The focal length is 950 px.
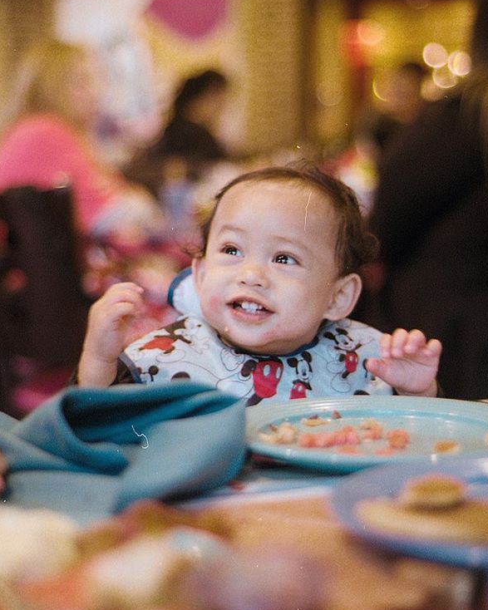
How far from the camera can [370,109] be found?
5.04 meters

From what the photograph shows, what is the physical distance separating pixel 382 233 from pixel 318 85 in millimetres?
5405

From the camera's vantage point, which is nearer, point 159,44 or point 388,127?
point 388,127

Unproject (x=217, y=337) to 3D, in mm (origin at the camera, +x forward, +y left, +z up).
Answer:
(670, 19, -23)

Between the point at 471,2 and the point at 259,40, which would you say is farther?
the point at 259,40

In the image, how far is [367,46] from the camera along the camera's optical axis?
6.28 meters

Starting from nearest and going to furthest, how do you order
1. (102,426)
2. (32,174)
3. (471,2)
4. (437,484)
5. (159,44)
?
(437,484) → (102,426) → (471,2) → (32,174) → (159,44)

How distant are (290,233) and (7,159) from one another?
6.15 ft

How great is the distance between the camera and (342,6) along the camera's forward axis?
6352 millimetres

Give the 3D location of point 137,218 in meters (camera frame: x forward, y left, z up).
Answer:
(2.40, 0.27, 0.22)

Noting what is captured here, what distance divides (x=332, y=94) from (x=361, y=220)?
591 centimetres

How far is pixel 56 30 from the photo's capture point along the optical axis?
4.49 feet

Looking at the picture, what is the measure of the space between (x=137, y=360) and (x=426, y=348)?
206mm

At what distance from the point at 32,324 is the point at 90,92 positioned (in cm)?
108

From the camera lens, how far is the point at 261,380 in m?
0.68

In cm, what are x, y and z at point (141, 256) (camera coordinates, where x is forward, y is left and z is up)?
(176, 19, 9)

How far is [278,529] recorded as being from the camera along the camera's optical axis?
0.39m

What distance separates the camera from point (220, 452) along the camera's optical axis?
1.56 feet

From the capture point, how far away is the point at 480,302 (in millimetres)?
859

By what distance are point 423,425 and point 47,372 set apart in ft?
2.33

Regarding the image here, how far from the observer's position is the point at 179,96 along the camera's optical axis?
11.0ft

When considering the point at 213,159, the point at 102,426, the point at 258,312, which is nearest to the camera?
the point at 102,426

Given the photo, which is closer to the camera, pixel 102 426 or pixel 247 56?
pixel 102 426
